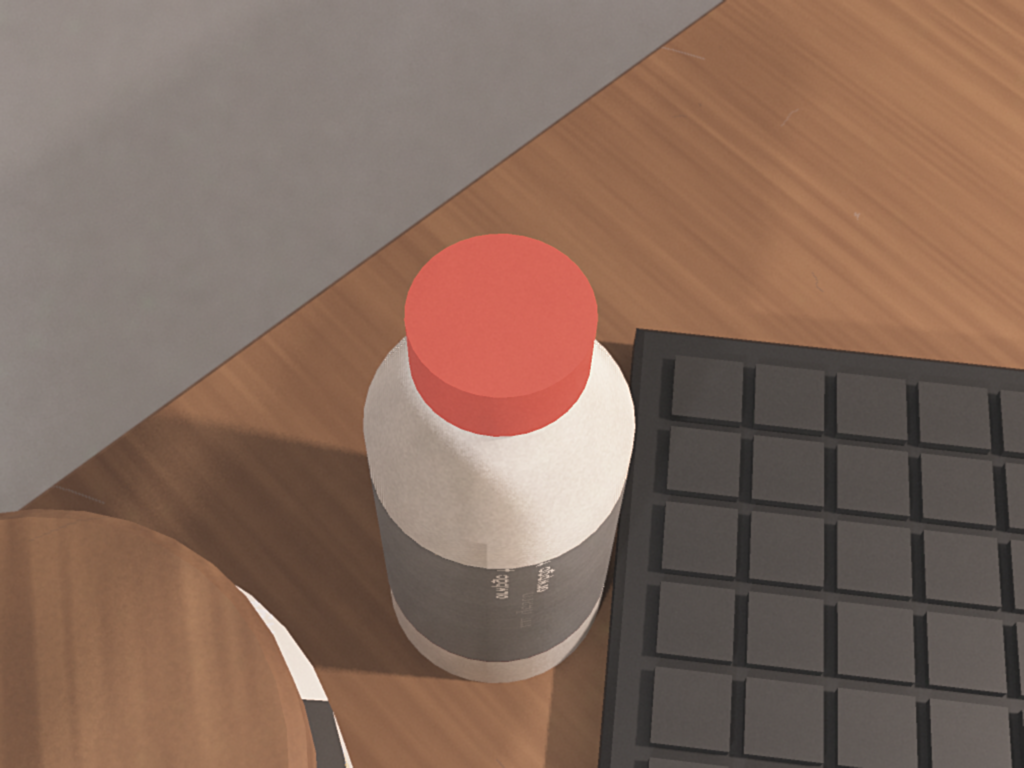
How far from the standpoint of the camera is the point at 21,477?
1086 mm

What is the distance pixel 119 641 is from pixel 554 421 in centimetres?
7.9

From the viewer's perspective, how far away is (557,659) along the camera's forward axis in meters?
0.298

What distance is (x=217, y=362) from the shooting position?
1.140m

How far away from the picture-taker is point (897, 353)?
0.342 m

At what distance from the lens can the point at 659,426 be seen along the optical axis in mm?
315

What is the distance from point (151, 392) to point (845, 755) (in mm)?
928

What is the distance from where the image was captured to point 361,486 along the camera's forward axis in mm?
322

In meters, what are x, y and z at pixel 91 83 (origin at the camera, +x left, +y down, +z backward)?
(0.398, -0.285, -1.287)

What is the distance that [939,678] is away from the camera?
284 millimetres

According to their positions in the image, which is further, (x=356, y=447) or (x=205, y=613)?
(x=356, y=447)

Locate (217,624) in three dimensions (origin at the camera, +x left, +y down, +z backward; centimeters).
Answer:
(3.6, 2.9, -16.6)

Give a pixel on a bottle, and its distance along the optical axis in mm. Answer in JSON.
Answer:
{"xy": [498, 459], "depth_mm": 220}

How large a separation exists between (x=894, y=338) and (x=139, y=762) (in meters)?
0.240

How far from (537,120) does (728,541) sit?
1.016 metres

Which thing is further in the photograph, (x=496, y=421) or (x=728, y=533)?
(x=728, y=533)

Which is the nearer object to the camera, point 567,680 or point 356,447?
point 567,680

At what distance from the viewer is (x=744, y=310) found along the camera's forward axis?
348 millimetres
